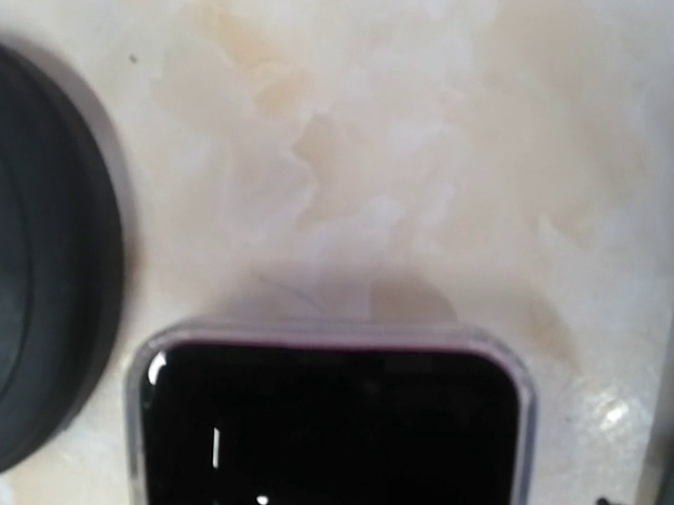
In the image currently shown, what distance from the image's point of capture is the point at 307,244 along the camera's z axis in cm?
12.0

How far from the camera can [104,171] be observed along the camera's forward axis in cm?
11.8

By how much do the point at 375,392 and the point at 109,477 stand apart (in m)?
0.073

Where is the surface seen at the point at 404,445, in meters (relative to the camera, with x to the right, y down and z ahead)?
(0.012, 0.035, 0.099)

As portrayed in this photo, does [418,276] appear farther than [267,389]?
Yes

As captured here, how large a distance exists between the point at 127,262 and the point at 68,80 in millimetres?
44

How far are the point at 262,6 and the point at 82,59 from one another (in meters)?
0.043

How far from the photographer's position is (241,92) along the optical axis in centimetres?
11.8

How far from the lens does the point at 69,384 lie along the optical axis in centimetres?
11.0

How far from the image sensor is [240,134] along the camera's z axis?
11.8cm

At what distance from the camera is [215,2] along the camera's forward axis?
4.59 inches

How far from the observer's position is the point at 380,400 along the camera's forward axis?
0.099 metres

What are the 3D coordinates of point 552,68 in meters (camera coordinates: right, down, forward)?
(0.047, -0.040, 0.116)

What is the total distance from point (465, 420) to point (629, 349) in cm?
5.0

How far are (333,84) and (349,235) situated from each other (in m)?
0.032

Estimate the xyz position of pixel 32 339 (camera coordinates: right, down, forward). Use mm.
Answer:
(-61, 17, 104)

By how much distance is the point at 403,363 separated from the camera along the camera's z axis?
98 millimetres

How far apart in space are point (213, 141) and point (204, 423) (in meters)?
0.058

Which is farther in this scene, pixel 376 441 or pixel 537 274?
pixel 537 274

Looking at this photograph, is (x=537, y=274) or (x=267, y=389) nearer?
(x=267, y=389)

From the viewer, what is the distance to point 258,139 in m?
0.118
